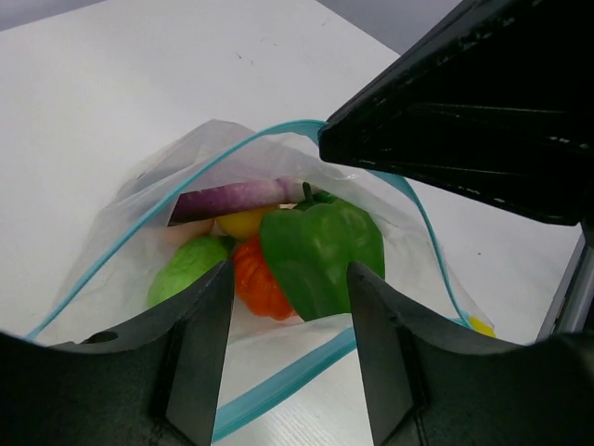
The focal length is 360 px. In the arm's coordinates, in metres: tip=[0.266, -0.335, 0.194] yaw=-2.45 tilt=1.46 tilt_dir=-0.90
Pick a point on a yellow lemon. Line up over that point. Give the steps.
Yellow lemon: at (242, 225)
Spot straight below the gripper: (254, 369)
Error right in the picture: about -0.022 m
Error up in the picture: about 0.095 m
Picture right, in the arm's axes = (cos(yaw), sin(yaw)) = (cos(-2.45), sin(-2.45)) = (-0.770, -0.638)
Picture up, in the arm's axes = (-sin(yaw), cos(yaw)) = (0.638, -0.770)
Move = error right * picture right + error up * picture up = -0.022 * (-0.770, -0.638) + 0.095 * (0.638, -0.770) = (0.078, -0.059) m
New position = tip + move = (0.266, -0.335) + (0.078, -0.059) = (0.344, -0.394) m
Distance to move = sqrt(0.078^2 + (-0.059)^2) = 0.098 m
Lined up before the move (within 0.02 m)? 0.098 >= 0.02, so no
